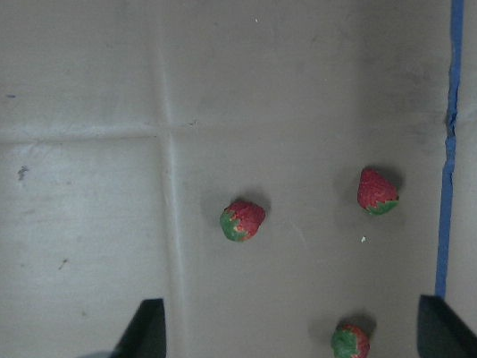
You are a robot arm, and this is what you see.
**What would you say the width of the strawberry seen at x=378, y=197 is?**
The width across the strawberry seen at x=378, y=197 works out to 32 millimeters.

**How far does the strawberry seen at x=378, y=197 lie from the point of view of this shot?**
From where the picture was taken, the strawberry seen at x=378, y=197 is about 323 millimeters away.

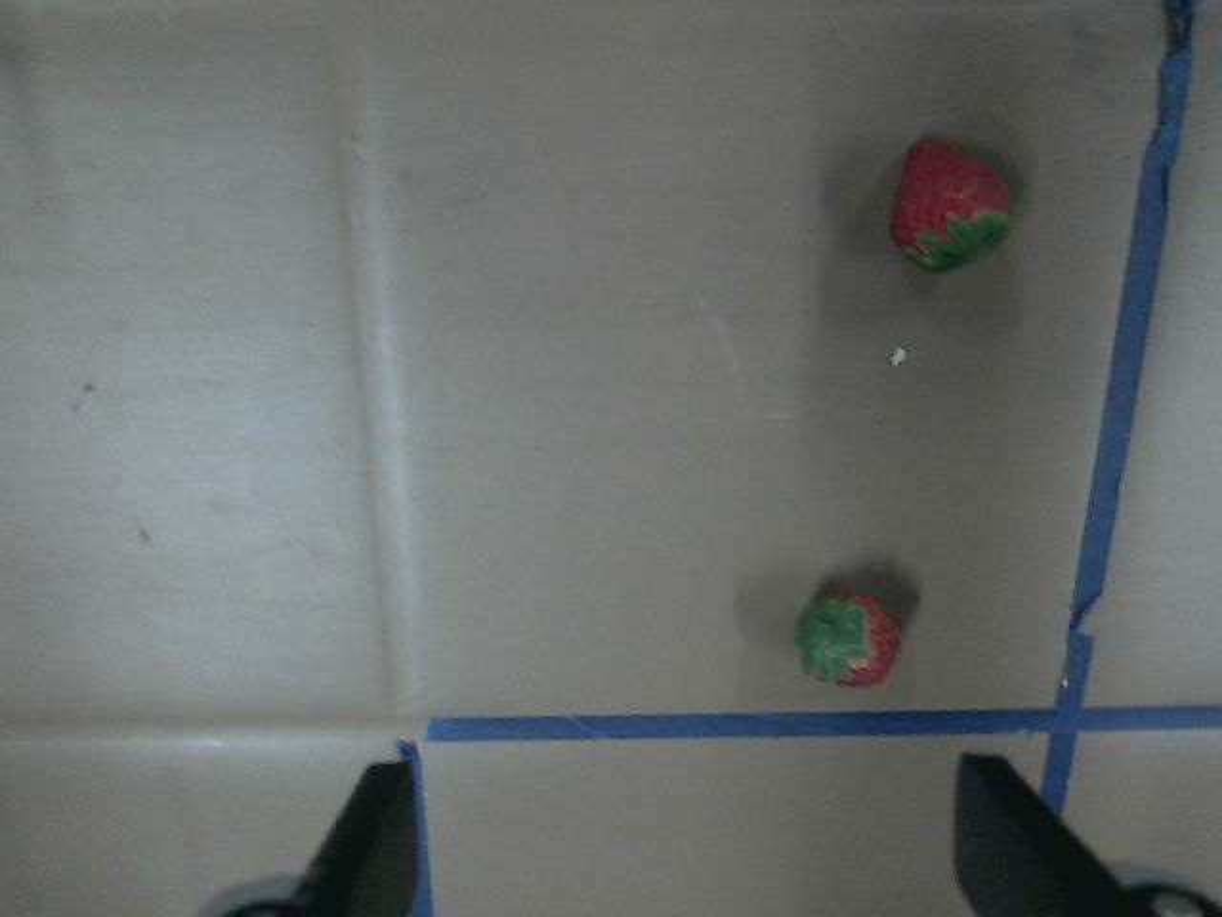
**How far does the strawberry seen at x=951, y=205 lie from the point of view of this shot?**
From where the picture was taken, the strawberry seen at x=951, y=205 is about 237 millimeters away.

